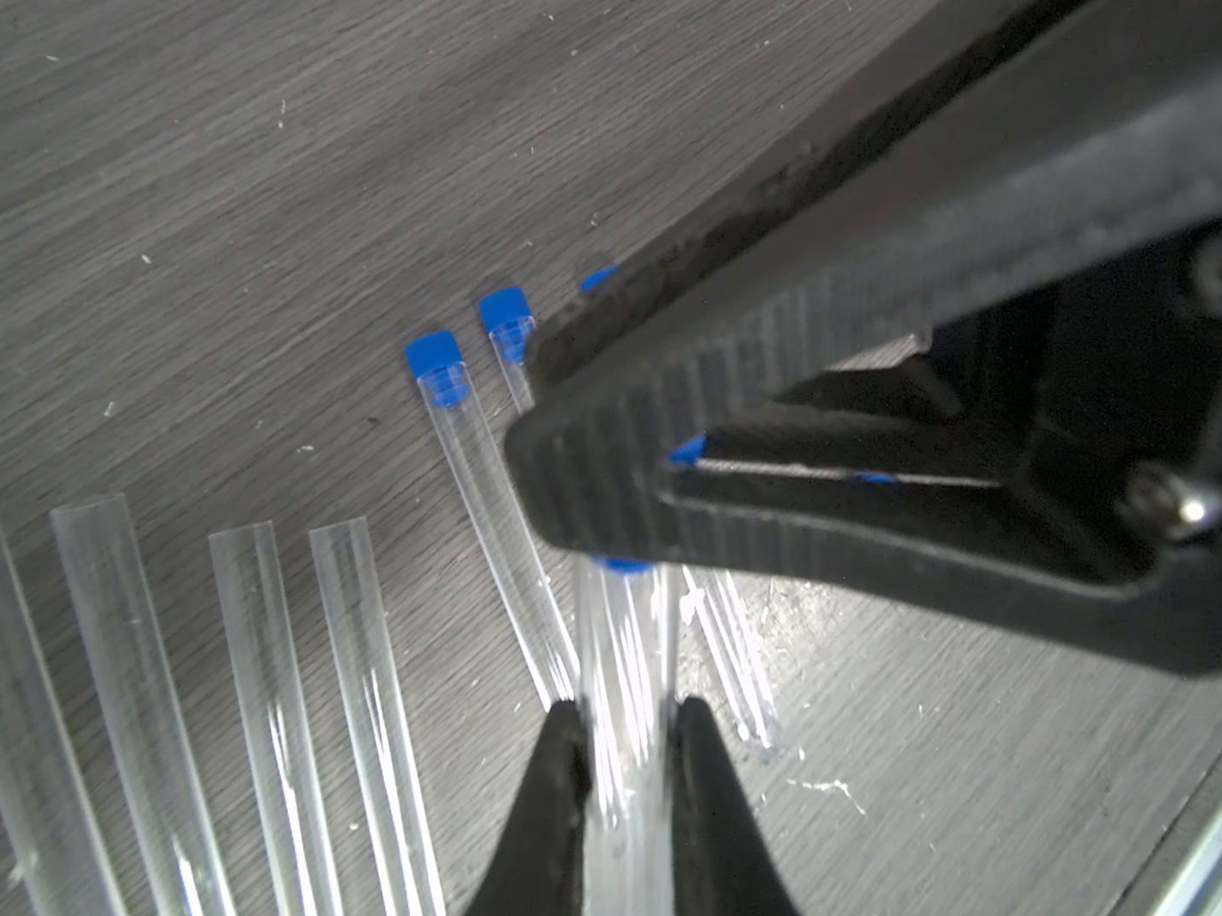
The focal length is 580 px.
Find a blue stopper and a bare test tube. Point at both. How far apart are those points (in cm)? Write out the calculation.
Blue stopper: pixel (433, 353), depth ≈ 18.5 cm
Bare test tube: pixel (89, 525), depth ≈ 16.0 cm
Difference across the image ≈ 10.0 cm
Depth difference = 18.5 − 16.0 = 2.5 cm
Straight-line distance = √(difference across the image² + depth difference²) = √(10.0² + 2.5²) = 10.3 cm
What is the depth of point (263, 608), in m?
0.166
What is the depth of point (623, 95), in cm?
21.3
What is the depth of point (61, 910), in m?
0.148
